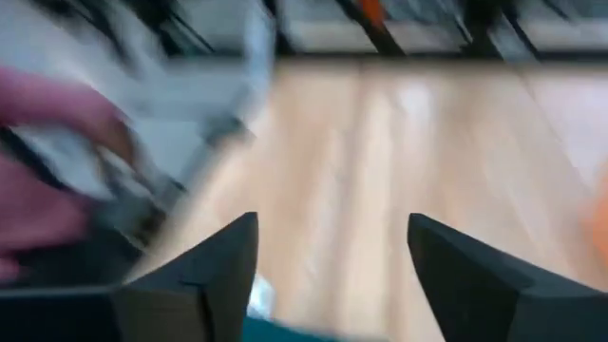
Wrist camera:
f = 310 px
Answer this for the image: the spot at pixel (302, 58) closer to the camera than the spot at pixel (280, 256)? No
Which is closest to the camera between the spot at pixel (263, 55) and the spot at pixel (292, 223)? It looks like the spot at pixel (292, 223) is nearer.
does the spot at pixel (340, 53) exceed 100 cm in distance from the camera No
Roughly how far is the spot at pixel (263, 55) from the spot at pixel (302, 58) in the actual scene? That's roughly 9.8 cm.
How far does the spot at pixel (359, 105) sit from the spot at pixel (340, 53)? Around 18.7 cm.
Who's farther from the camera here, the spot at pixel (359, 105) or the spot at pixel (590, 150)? The spot at pixel (359, 105) is further away.
